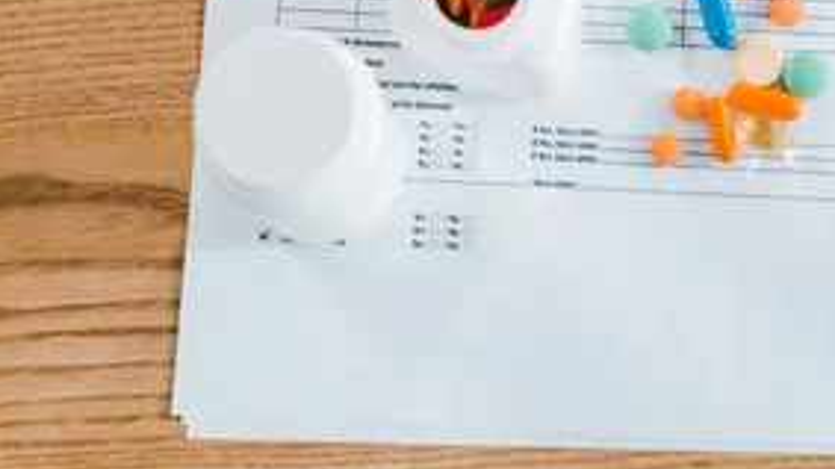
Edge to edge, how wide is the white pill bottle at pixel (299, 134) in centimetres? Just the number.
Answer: 4.8
